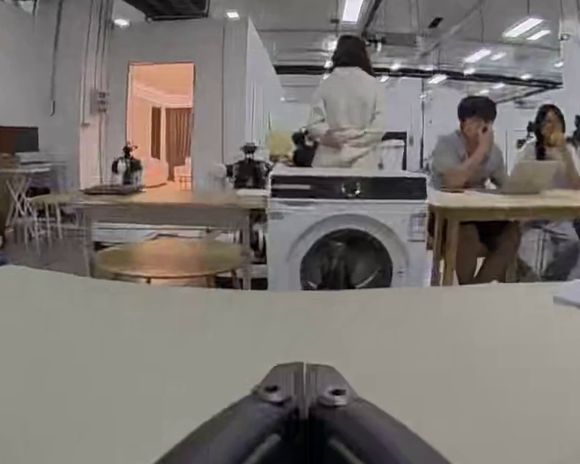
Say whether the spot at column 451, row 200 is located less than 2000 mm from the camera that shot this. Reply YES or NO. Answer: YES
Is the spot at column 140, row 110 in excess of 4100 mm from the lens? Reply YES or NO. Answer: YES
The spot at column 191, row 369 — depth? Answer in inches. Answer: 25.2 in
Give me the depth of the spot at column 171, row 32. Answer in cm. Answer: 606.6 cm
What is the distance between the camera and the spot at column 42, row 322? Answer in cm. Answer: 75.2 cm
